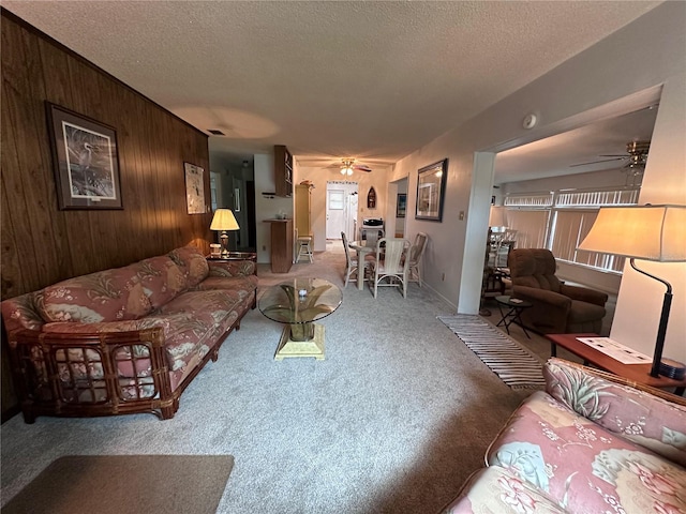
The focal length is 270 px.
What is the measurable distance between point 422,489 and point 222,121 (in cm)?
415

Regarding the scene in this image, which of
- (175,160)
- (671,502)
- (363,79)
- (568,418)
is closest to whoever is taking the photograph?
(671,502)

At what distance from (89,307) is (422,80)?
3.00 meters

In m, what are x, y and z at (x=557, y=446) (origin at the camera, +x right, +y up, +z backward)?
(0.78, -0.69, -0.97)

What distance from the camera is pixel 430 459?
4.60 ft

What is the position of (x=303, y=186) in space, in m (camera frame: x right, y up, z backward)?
(-1.03, 1.85, -7.08)

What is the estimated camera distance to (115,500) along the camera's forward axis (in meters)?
1.17

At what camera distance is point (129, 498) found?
118cm

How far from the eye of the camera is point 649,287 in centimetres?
154

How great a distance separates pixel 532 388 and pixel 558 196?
5.85m

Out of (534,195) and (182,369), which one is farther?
(534,195)

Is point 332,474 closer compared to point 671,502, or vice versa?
point 671,502

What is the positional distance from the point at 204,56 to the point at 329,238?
8806 millimetres

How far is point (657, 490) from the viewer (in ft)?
2.75

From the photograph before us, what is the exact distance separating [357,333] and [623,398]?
2004mm

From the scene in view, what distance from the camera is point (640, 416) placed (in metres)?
1.02

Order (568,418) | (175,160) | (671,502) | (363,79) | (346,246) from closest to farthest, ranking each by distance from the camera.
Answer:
(671,502), (568,418), (363,79), (175,160), (346,246)

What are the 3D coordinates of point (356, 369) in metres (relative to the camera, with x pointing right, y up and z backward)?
(0.11, -0.91, -2.16)

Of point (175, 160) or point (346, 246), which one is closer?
point (175, 160)

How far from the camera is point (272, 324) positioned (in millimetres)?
2934

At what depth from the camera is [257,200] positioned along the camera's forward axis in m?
5.89

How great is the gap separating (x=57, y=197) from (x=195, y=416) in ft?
5.86

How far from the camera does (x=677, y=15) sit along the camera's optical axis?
140 centimetres
